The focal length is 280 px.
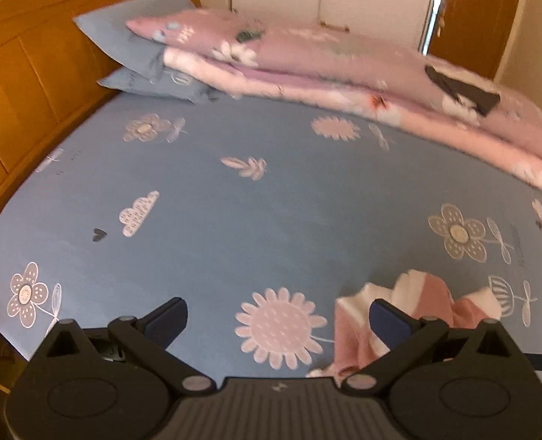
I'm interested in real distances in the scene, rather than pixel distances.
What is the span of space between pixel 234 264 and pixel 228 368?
197 millimetres

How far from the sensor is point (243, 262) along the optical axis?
20.89 inches

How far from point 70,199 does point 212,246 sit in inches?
18.04

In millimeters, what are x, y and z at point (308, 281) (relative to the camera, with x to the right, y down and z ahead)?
(70, 113, 508)

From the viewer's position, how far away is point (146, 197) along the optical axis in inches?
24.89

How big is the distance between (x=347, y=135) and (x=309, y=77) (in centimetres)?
24.3

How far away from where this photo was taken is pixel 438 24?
71.21 inches

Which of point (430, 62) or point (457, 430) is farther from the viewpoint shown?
point (430, 62)

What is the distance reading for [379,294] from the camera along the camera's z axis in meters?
0.447

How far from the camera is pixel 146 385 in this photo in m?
0.054

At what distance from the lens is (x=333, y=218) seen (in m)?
0.603

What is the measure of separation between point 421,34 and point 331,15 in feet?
2.508

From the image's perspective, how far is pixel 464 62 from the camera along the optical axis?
6.599 feet

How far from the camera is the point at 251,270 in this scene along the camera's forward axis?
52.0cm

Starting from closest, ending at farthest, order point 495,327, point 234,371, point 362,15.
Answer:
point 495,327
point 234,371
point 362,15

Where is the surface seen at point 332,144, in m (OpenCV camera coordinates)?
(0.176, -0.218, 0.774)

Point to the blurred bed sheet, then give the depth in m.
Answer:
(282, 214), 0.606 m

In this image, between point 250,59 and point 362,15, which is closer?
point 250,59
